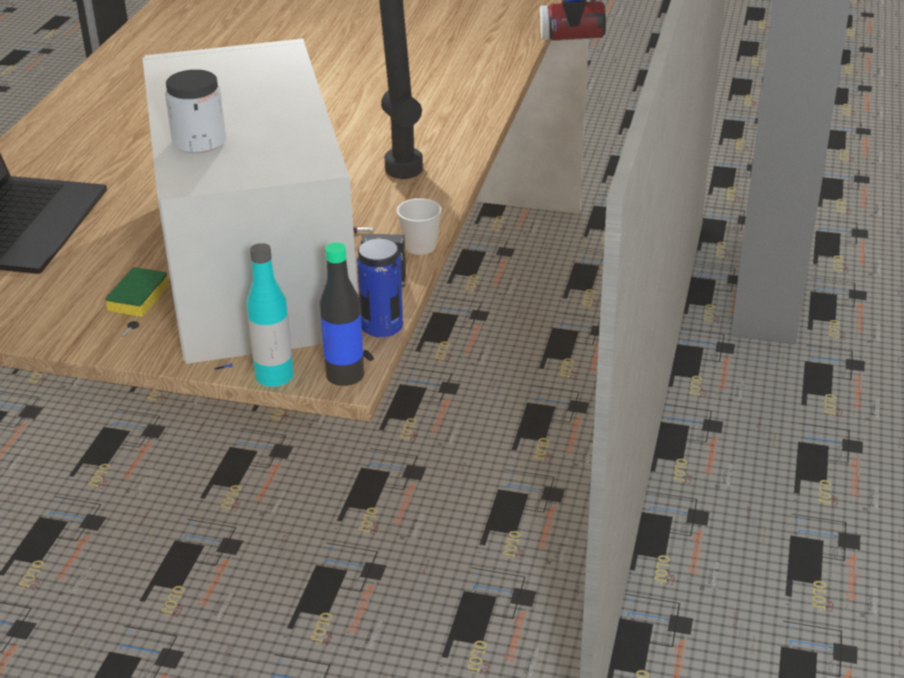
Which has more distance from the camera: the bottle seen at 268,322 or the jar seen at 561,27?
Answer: the jar
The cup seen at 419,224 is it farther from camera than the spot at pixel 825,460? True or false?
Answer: false
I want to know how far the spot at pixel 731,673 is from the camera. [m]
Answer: about 2.66 m
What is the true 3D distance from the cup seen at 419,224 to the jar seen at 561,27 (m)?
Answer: about 0.55 m
